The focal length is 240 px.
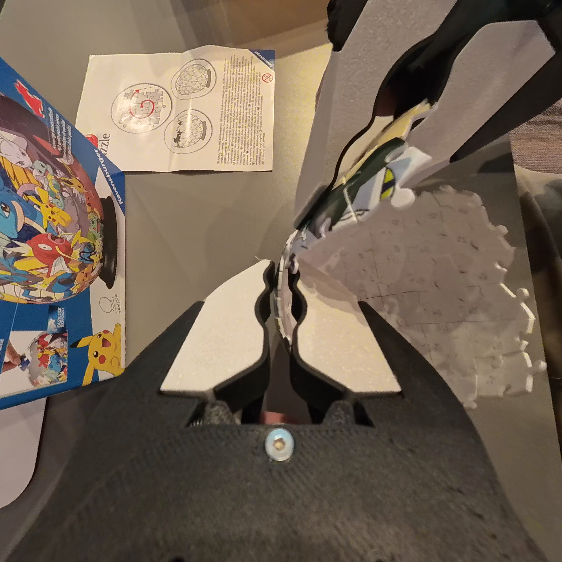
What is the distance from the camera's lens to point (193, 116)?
244 mm

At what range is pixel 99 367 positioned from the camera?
0.560ft

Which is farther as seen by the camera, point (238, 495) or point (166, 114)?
point (166, 114)

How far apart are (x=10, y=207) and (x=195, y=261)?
0.371ft

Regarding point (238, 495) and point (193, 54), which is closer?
point (238, 495)

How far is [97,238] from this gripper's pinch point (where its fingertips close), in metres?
0.154

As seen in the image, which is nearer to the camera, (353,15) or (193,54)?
(353,15)

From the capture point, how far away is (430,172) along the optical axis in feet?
0.315

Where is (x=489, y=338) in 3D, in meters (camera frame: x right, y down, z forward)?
(0.116, 0.032, 0.132)

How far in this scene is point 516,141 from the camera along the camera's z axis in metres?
0.992

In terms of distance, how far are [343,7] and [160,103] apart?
0.247 metres

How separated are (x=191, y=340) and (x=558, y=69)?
0.502ft

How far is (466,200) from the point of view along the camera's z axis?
0.390 feet

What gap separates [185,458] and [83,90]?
0.376 meters

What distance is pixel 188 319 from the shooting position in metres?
0.086

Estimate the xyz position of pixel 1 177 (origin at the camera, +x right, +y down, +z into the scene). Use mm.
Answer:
(-149, -55, 125)

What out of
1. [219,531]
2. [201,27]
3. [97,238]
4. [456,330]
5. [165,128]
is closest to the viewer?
[219,531]

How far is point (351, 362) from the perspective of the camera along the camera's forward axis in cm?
7.0

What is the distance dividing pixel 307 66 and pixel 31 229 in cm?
28.8

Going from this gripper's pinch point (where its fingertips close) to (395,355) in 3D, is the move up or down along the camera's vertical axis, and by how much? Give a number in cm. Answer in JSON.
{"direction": "down", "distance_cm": 3.3}

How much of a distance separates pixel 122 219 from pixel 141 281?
0.063m

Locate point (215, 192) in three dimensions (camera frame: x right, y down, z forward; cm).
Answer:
(-6.3, -8.6, 22.8)

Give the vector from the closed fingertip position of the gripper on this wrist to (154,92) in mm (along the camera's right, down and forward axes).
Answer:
(-136, -192, 110)

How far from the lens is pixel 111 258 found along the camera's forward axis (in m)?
0.199

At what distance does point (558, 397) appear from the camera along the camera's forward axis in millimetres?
208

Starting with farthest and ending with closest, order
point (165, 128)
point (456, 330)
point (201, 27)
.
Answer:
1. point (201, 27)
2. point (165, 128)
3. point (456, 330)

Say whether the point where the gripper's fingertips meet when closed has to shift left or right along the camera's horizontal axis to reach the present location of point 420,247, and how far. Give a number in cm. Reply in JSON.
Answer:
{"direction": "right", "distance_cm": 8.7}
